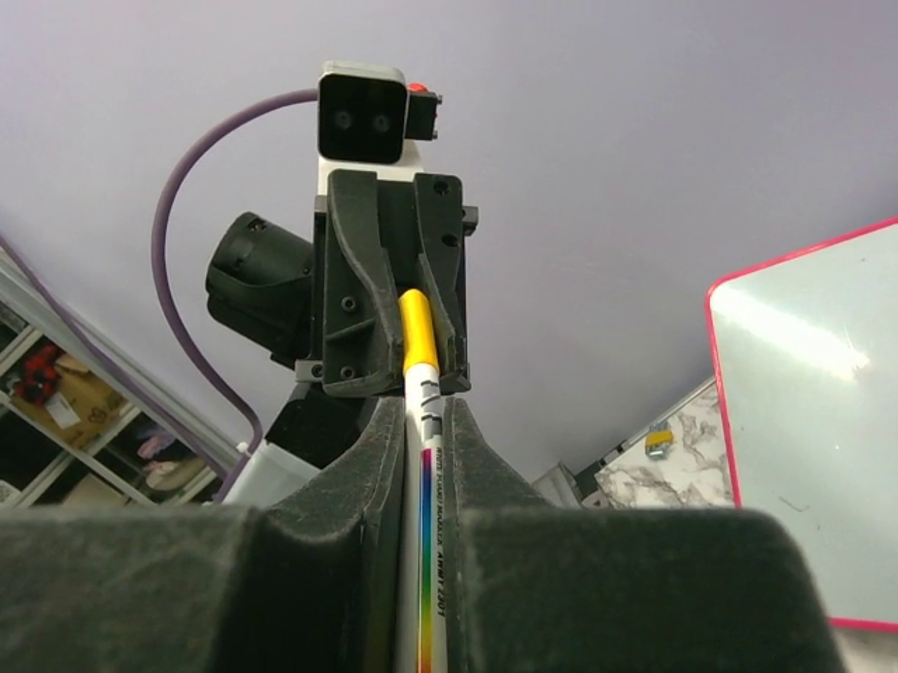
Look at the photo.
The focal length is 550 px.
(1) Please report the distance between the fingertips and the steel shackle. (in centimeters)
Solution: Not visible.
